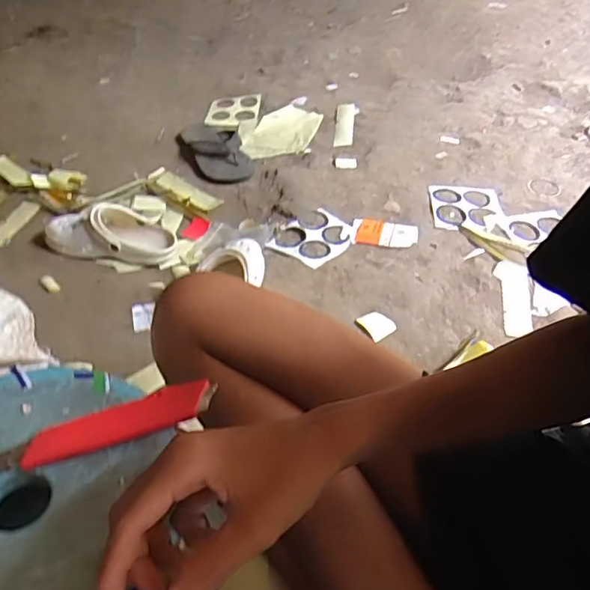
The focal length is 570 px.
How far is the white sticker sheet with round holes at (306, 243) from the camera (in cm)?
105.6
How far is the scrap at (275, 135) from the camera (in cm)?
136.0
